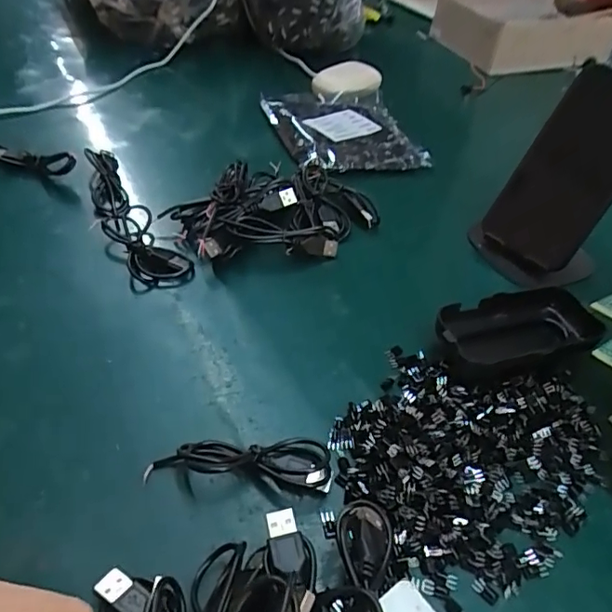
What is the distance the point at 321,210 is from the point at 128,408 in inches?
9.36

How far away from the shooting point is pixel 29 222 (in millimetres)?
405

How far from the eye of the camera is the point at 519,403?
31.8 centimetres

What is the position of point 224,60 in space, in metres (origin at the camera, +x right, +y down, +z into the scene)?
(-0.115, -0.347, 0.739)

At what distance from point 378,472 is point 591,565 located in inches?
4.41

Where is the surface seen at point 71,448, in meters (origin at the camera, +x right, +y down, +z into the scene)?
(-0.123, 0.075, 0.274)

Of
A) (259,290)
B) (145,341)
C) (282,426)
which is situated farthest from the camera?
(259,290)

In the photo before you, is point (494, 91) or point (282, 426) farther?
point (494, 91)

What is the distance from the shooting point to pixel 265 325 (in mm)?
353

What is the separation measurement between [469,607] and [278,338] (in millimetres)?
183

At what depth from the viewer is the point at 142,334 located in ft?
1.11

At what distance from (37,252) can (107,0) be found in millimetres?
415

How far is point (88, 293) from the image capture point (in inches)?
14.22

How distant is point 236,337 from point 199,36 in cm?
53.3

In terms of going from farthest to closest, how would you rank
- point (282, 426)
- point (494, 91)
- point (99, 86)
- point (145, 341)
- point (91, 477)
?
point (494, 91) > point (99, 86) > point (145, 341) > point (282, 426) > point (91, 477)

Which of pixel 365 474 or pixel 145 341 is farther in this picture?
pixel 145 341

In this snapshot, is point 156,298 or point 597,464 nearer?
point 597,464

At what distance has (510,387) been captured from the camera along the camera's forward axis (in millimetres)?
326

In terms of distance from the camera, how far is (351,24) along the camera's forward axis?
729 mm

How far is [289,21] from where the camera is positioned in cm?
70.2

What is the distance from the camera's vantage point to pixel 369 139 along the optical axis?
53.3 centimetres

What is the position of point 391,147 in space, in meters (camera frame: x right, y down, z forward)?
(0.087, -0.161, 0.531)

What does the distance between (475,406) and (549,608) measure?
0.11m
